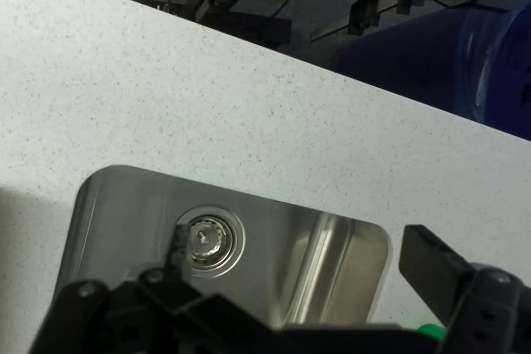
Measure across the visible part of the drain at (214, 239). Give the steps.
True size ≈ 11.3 cm
Edge pixels: (205, 206), (224, 272)
Size in pixels = √((224 - 205)² + (272 - 206)²) = 69 px
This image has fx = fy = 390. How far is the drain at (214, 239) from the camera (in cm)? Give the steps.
Depth = focal length · true size / size in pixels = 390 · 11.3 / 69 = 63.9 cm
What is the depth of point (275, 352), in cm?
7.7
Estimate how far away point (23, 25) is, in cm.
35.0
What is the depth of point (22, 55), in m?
0.355
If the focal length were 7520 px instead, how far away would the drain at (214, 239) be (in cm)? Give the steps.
Depth = focal length · true size / size in pixels = 7520 · 11.3 / 69 = 1231.5 cm
